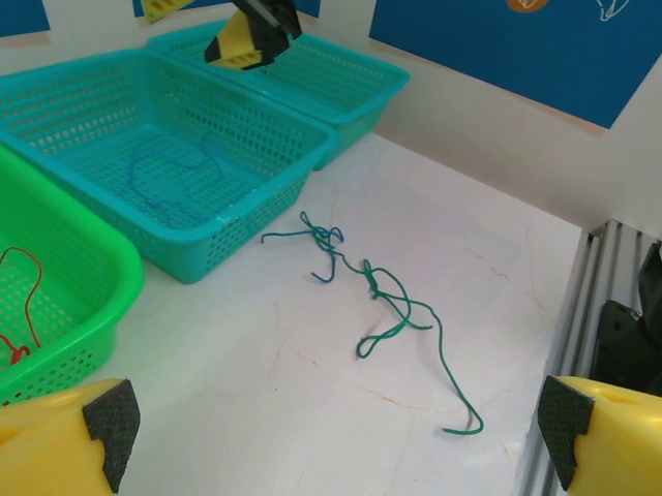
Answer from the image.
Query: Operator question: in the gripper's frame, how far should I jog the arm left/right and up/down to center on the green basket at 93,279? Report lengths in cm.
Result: 20.9cm to the left; 10.4cm down.
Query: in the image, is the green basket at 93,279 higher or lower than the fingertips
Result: Higher.
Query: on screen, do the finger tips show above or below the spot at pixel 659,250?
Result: Below.
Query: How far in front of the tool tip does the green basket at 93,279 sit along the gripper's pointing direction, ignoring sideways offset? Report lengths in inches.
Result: Roughly 9.1in.
